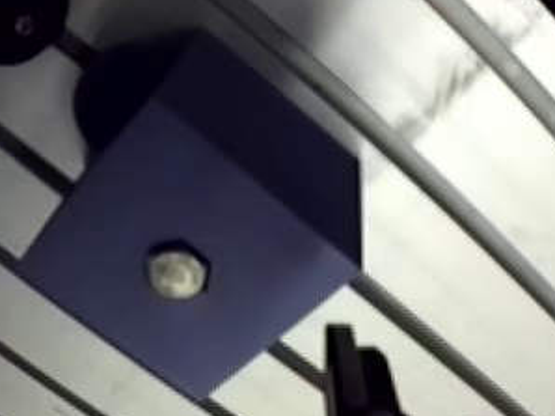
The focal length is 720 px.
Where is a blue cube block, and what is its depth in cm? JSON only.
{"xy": [220, 174], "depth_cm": 18.7}
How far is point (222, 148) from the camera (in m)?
0.186
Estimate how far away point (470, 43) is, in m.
0.229
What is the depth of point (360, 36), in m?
0.230
